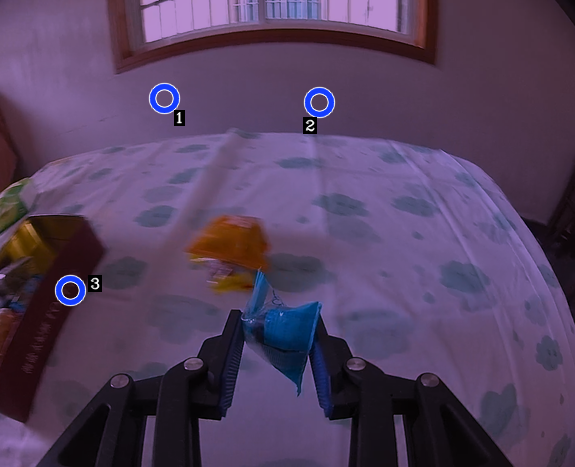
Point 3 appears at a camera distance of 163 millimetres.
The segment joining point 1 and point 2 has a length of 710 millimetres.
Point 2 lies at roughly 992 millimetres from the camera.
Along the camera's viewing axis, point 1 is 943 millimetres out.
